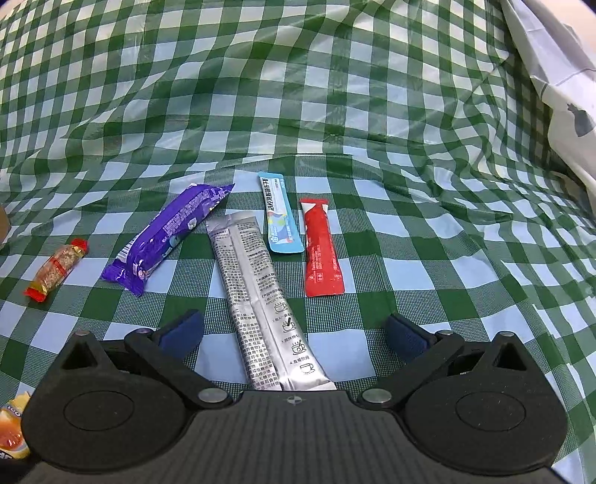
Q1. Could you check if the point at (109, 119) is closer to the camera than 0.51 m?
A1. yes

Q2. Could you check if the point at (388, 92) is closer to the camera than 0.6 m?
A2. yes

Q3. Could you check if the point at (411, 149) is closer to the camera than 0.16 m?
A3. no

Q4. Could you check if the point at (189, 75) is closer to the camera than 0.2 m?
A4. no

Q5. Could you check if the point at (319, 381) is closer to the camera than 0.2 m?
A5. yes

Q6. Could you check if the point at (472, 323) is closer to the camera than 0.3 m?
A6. yes

